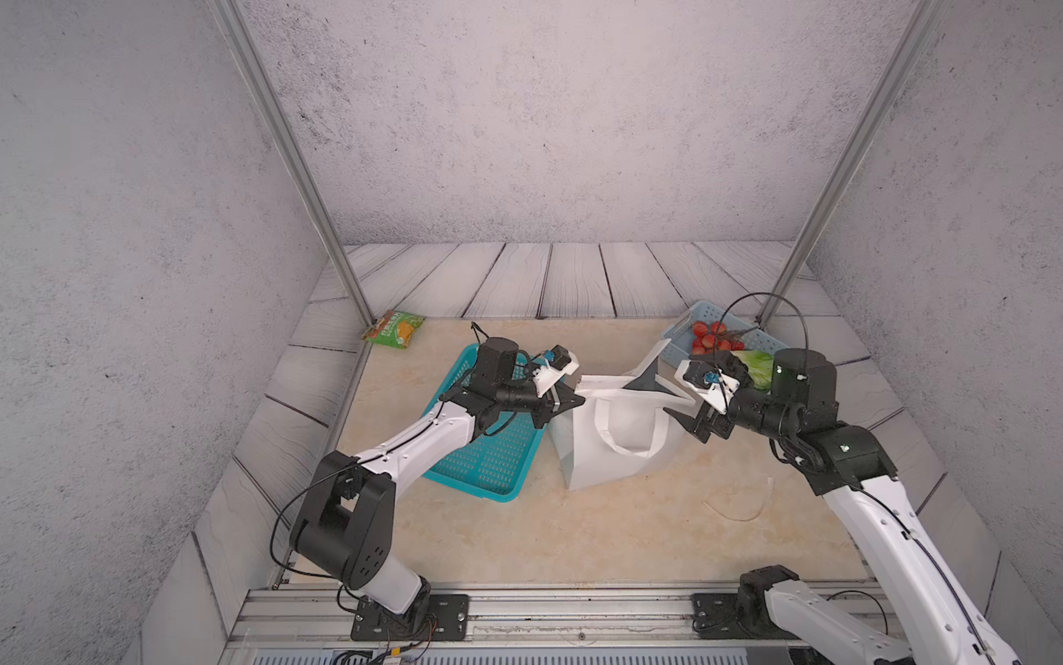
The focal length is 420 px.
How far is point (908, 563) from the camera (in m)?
0.411
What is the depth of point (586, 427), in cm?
81.7
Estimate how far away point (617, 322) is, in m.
1.234
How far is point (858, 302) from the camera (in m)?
0.908
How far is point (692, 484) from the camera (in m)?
0.911
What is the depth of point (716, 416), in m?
0.599
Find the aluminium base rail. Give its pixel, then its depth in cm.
(596, 613), 76.1 cm
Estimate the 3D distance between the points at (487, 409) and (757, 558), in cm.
61.8
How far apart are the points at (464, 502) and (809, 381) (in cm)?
68.9
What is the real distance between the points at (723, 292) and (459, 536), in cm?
94.9
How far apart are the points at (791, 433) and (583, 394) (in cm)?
35.9
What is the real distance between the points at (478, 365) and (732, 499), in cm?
62.6
